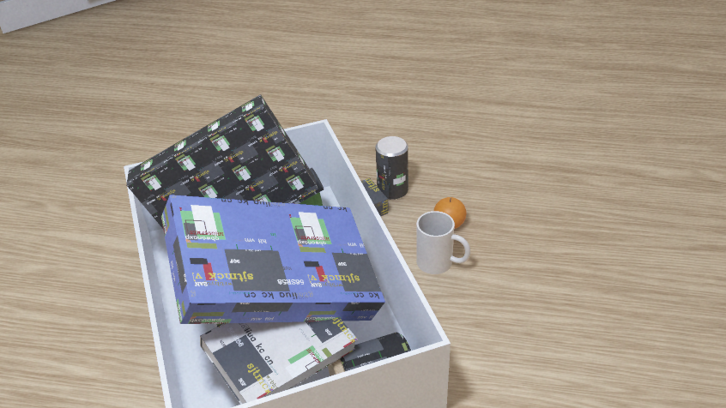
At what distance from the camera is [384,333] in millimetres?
1291

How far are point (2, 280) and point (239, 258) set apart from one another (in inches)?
24.01

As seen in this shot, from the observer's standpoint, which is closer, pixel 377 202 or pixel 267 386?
pixel 267 386

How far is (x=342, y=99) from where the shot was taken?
1851 millimetres

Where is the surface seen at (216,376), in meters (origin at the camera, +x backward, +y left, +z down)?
(-1.239, 0.243, 0.287)

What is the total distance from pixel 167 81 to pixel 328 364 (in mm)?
1086

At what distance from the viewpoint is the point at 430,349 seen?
1.06 metres

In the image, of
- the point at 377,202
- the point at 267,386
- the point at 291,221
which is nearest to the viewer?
the point at 267,386

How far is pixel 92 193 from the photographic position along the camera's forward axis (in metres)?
1.61

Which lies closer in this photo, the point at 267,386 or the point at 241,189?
the point at 267,386

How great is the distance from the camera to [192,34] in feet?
6.99

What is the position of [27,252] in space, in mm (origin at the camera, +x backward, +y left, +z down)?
(-1485, 668, 96)

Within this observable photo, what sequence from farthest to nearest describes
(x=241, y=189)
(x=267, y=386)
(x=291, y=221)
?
(x=241, y=189), (x=291, y=221), (x=267, y=386)

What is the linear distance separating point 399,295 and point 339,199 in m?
0.35

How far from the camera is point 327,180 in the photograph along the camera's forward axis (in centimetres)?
158.4

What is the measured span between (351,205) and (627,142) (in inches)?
26.65

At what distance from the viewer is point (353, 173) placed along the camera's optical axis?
4.462 ft

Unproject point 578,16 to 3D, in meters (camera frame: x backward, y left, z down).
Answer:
(-2.118, -0.615, -0.535)

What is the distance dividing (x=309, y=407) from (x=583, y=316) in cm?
53.7

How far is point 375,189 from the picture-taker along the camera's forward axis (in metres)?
1.52

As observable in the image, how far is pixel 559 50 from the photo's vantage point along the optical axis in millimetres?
1985

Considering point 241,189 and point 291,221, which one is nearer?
point 291,221

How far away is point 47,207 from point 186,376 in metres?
0.58
